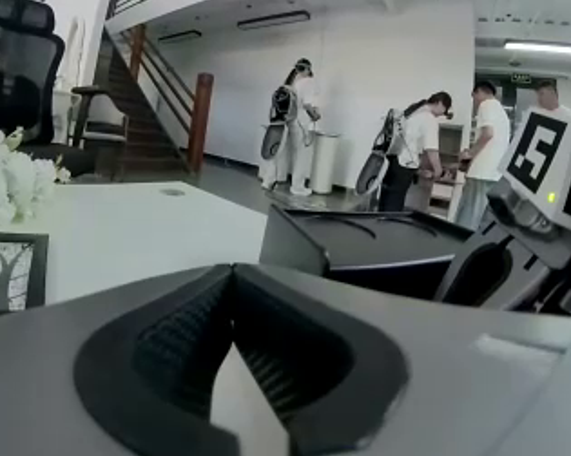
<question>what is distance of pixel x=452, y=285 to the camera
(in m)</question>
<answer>~0.242 m</answer>
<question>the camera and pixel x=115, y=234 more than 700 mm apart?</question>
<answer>no</answer>
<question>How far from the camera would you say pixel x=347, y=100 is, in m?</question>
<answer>~3.304 m</answer>
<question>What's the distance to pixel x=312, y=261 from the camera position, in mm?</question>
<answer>~237 mm</answer>
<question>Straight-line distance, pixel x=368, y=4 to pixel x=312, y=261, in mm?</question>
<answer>~4005 mm</answer>
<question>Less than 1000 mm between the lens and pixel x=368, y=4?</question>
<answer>no</answer>
